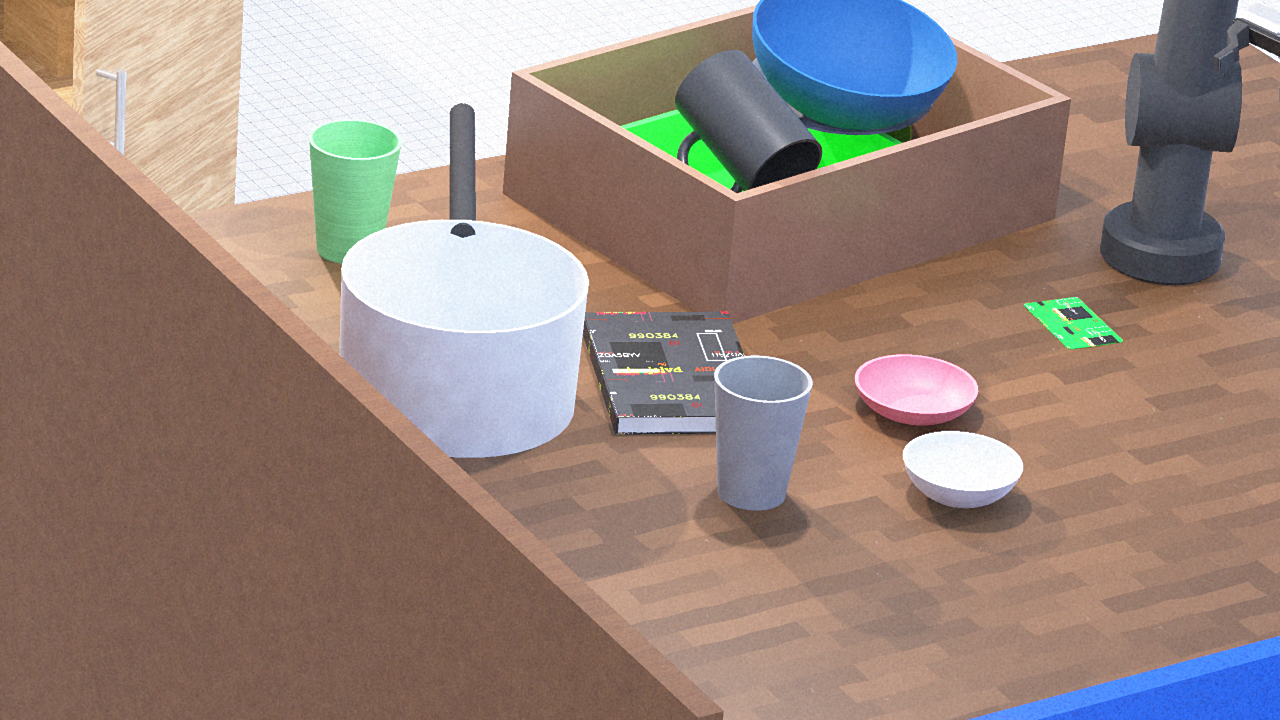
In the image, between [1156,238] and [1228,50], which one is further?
[1156,238]

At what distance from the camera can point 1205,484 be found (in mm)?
3835

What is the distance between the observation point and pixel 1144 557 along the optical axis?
3.72 metres

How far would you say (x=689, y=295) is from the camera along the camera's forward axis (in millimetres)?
4036

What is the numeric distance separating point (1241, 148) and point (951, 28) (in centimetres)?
249.2

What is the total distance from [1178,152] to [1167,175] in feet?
0.08

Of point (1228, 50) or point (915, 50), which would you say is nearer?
point (1228, 50)

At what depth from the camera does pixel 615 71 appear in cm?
422.2

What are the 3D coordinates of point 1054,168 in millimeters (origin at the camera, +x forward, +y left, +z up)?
(4222, -372, 172)

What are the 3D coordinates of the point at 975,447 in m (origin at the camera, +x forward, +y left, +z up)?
(3.812, -0.272, -0.071)

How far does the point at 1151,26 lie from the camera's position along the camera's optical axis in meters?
6.96

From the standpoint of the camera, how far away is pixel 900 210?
410.3 cm

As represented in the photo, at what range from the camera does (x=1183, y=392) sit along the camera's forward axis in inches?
156.48

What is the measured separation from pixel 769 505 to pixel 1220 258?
24.92 inches

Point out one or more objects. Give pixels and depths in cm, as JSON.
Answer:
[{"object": "book", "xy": [659, 367], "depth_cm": 390.3}, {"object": "bowl", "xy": [915, 389], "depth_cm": 393.0}]

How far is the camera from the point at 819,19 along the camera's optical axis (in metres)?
4.26

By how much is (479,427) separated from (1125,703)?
2.250 ft

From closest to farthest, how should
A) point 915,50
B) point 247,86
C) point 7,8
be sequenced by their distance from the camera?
1. point 915,50
2. point 7,8
3. point 247,86
